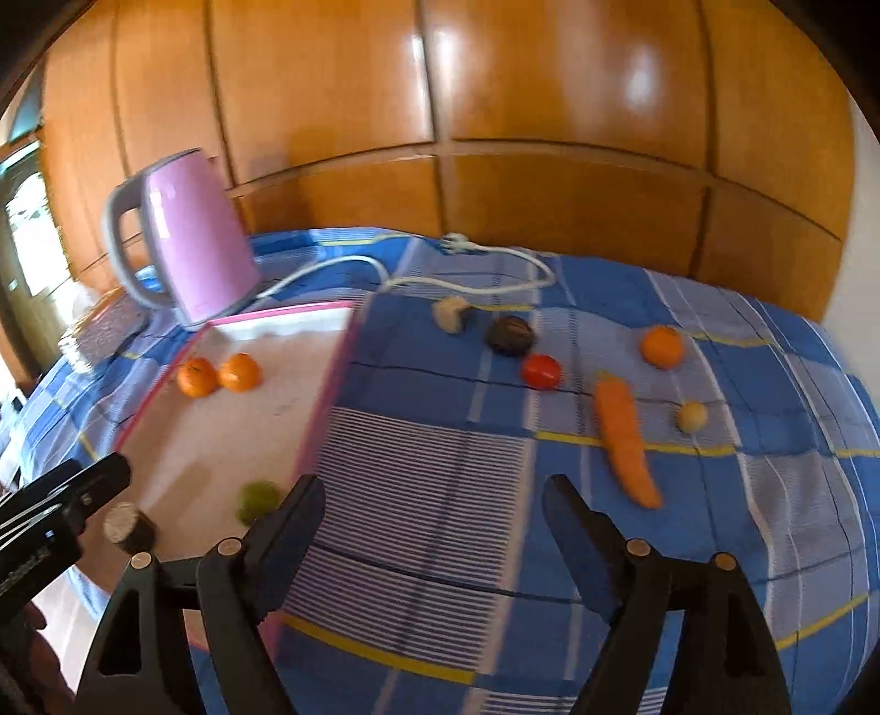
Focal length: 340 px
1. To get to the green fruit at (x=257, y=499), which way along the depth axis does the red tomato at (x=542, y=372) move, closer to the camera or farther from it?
closer
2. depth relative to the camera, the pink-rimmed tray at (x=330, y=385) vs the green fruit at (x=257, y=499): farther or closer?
farther
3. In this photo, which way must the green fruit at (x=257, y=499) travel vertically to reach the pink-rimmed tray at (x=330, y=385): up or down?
up
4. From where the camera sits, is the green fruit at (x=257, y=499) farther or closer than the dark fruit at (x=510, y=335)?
closer
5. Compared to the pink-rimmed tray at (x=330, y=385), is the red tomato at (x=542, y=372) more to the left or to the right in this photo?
right
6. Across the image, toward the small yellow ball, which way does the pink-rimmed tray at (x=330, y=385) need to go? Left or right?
right
